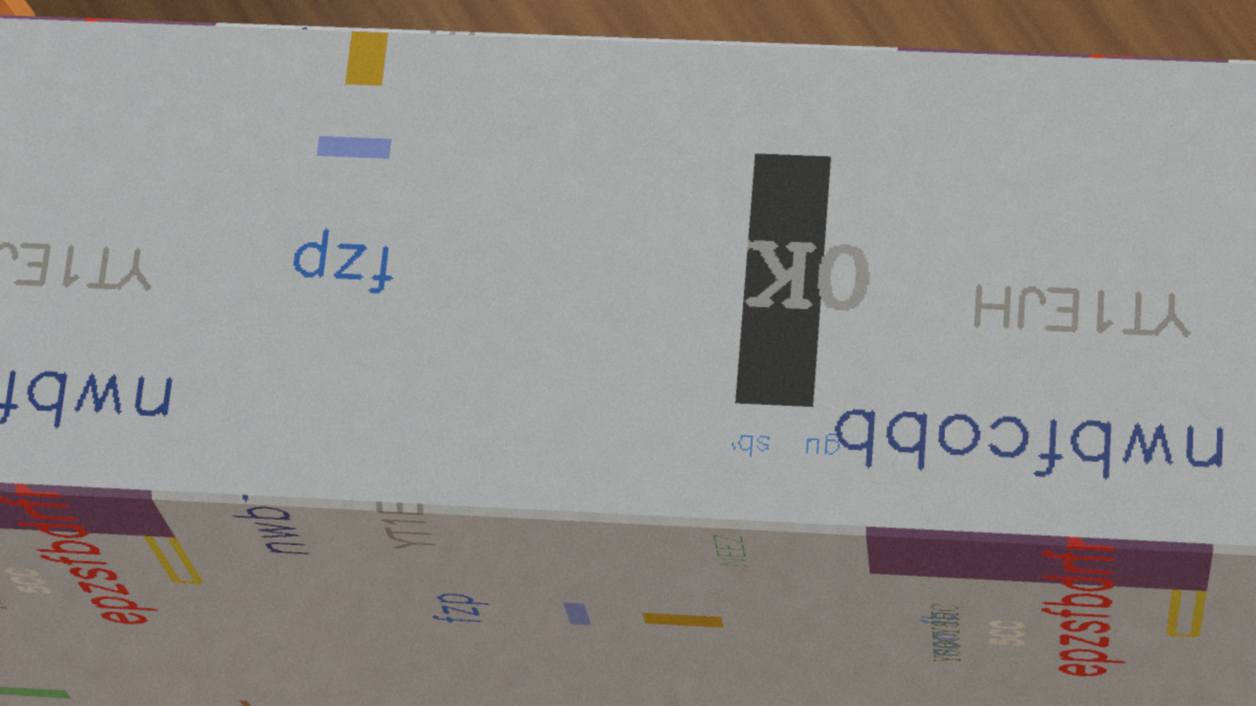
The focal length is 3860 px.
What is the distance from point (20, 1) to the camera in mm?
706

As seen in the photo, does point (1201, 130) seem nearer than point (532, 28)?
Yes

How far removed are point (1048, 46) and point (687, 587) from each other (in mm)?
322

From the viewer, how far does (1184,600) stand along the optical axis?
0.427 m

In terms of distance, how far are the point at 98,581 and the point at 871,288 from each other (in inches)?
3.94

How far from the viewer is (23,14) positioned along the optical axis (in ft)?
2.312

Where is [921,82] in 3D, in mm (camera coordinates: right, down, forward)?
(33, -30, 433)

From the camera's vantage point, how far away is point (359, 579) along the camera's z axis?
0.445m

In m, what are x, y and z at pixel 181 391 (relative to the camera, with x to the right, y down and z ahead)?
(-0.050, 0.004, 0.428)

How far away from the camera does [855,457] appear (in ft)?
1.371

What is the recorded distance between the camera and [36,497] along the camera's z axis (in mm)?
427

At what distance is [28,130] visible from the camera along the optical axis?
0.441 metres

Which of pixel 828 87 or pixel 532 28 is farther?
pixel 532 28

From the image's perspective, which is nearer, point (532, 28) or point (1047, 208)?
point (1047, 208)

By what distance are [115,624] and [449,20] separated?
30.1 centimetres

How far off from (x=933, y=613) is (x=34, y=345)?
4.17 inches

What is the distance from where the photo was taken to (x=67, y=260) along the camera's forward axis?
1.427ft

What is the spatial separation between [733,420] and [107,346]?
71 mm

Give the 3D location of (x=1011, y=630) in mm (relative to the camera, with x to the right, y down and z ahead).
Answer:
(44, 32, 442)

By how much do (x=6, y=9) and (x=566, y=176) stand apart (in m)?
0.298

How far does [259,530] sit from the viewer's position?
432 mm
